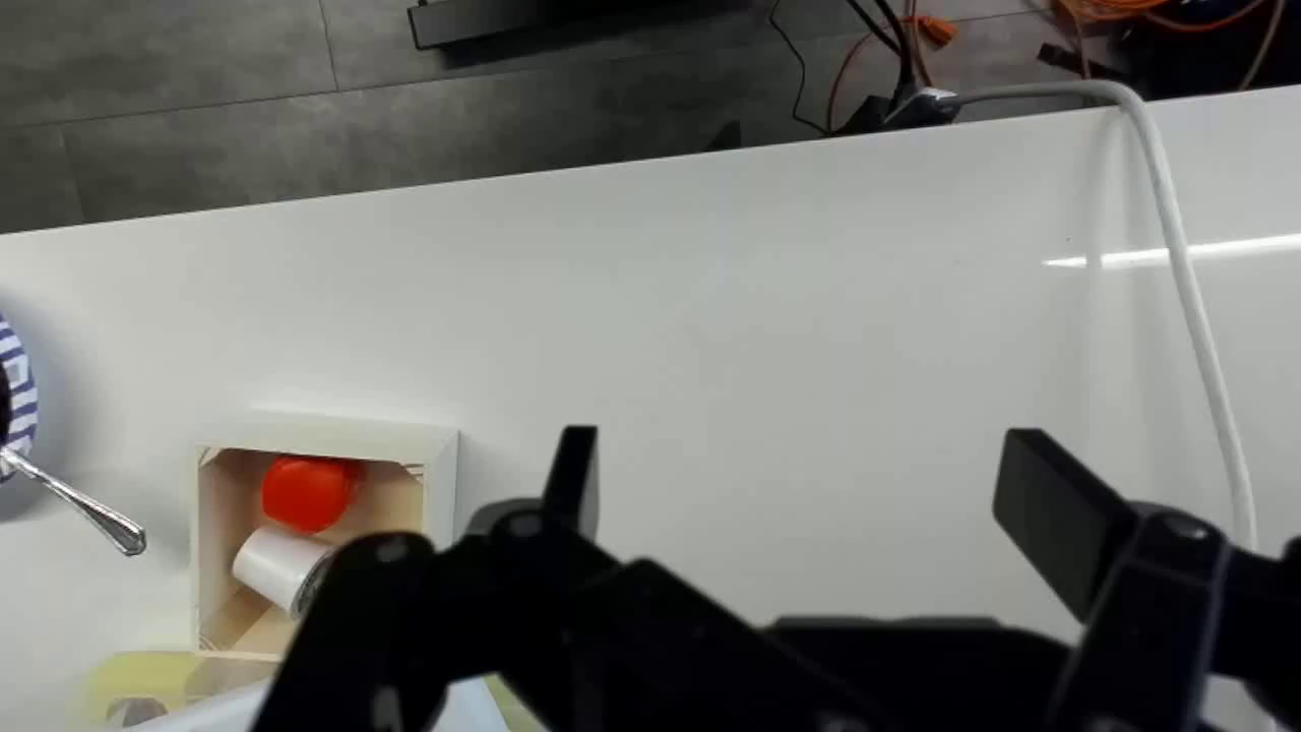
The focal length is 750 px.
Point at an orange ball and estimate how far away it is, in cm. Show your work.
Pixel: (308, 493)
Edges: (262, 492), (353, 499)
Apparent size = √((353 - 262)² + (499 - 492)²) = 91 px
Actual size ≈ 5.1 cm
Distance from the camera = focal length · actual size / apparent size = 750 · 5.1 / 91 = 42.0 cm
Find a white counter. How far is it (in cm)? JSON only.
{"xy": [762, 306], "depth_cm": 46.1}
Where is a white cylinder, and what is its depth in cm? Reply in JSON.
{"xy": [276, 567], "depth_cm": 44.3}
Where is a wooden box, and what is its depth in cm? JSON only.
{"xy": [441, 489], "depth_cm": 43.6}
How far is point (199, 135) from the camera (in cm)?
125.6
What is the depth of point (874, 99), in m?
1.234
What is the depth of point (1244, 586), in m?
0.110
